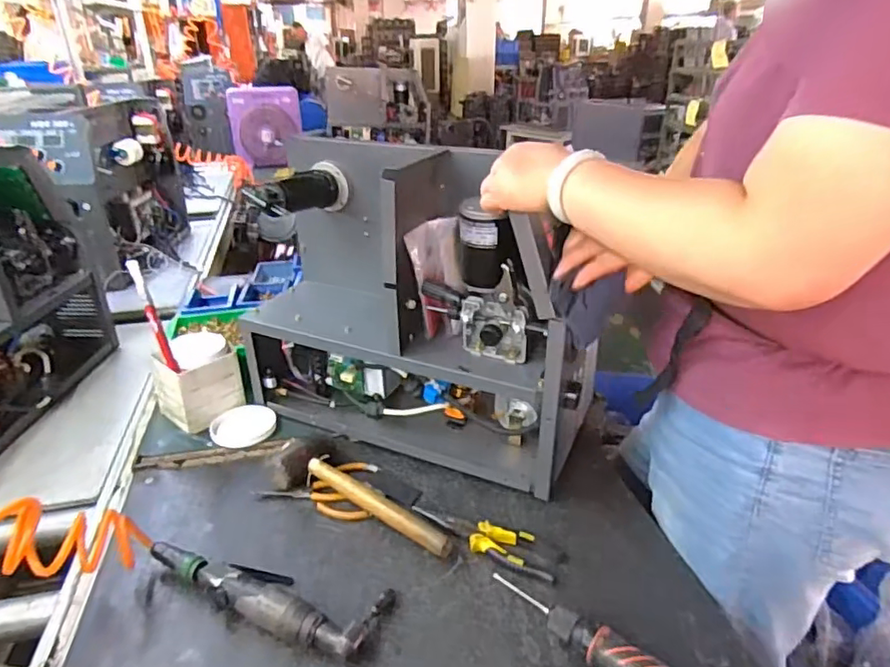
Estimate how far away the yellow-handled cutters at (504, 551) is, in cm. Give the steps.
Edges: (437, 522), (556, 575)
True size across the line of sight ≈ 16.4 cm
Size in the image = √((556 - 437)² + (575 - 522)²) = 130 px
Focal length ≈ 570 px
Depth = focal length × true size / size in the image = 570 × 16.4 / 130 = 71.9 cm
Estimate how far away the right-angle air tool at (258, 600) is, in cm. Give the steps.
Edges: (151, 555), (395, 605)
True size across the line of sight ≈ 28.3 cm
Size in the image = √((395 - 151)² + (605 - 555)²) = 249 px
Depth = focal length × true size / size in the image = 570 × 28.3 / 249 = 64.8 cm
